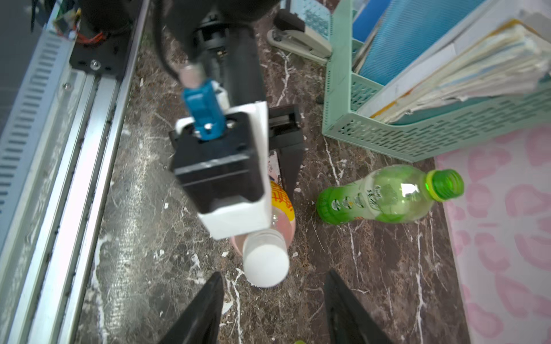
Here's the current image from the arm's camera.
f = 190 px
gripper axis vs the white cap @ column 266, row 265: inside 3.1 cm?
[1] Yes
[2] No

[1]

